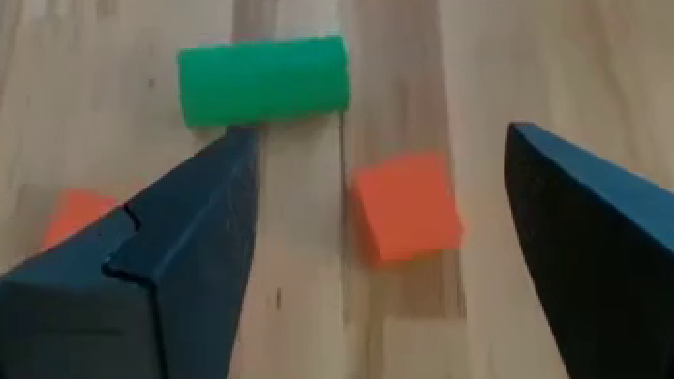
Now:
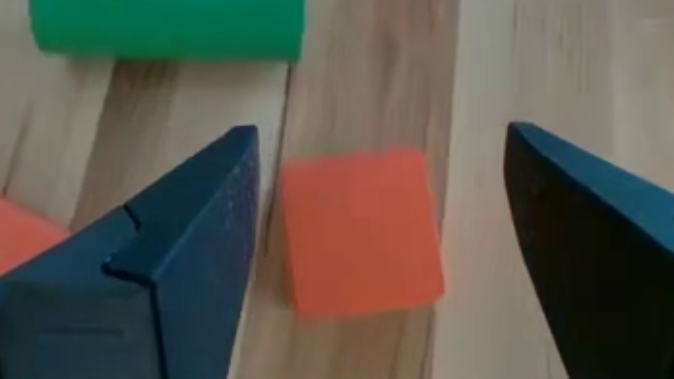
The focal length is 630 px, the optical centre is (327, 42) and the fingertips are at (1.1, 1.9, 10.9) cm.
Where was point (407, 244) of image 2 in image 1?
[437, 206]
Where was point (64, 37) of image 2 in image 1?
[202, 117]
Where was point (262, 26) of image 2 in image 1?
[323, 90]
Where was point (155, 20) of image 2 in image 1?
[258, 97]
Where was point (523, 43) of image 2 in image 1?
[490, 75]
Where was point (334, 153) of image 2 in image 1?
[378, 163]
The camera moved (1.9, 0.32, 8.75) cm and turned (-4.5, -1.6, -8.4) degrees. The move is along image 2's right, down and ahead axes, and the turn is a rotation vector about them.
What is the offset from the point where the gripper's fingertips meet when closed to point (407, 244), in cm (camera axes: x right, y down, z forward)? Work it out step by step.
Match in image 1: (437, 206)
Lens distortion: small
With the camera's turn undone = (437, 206) rotated by (4.5, 1.6, 8.4) degrees = (432, 170)
Disparity in y = 170 − 244 = -74 px
Pixels from centre = 170 − 42 = 128 px
Depth = (focal length × move down − pixels from centre × move ahead) / disparity = (630 × 0.32 − 128 × 8.75) / (-74) = (201.6 − 1120) / (-74) = -918.4 / (-74) = 12.4 cm
Right of the camera = (x − centre x) × depth / focal length = (407 − 327) × 12.4 / 630 = 1.6 cm
Down from the camera = (y − centre y) × depth / focal length = (244 − 42) × 12.4 / 630 = 4.0 cm
From the fingertips = (right, down, depth) − fingertips = (1.6, 4.0, 12.4) − (1.1, 1.9, 10.9) = (0.5, 2.1, 1.5) cm
Would closing now pinch that exact spot? no
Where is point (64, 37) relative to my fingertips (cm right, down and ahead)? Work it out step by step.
Match in image 1: (202, 117)
Lens distortion: small
With the camera's turn undone = (202, 117) rotated by (4.5, 1.6, 8.4) degrees = (215, 50)
Disparity in x = 215 − 64 = 151 px
Pixels from centre = 215 − 327 = -112 px
Depth = (focal length × move right − pixels from centre × move ahead) / disparity = (630 × 1.9 − (-112) × 8.75) / 151 = (1197 − (-980)) / 151 = 2177 / 151 = 14.4 cm
Right of the camera = (x − centre x) × depth / focal length = (64 − 327) × 14.4 / 630 = -6.0 cm
Down from the camera = (y − centre y) × depth / focal length = (37 − 42) × 14.4 / 630 = -0.1 cm
From the fingertips = (right, down, depth) − fingertips = (-6.0, -0.1, 14.4) − (1.1, 1.9, 10.9) = (-7.1, -2.0, 3.5) cm
Would closing now pinch that exact spot? no
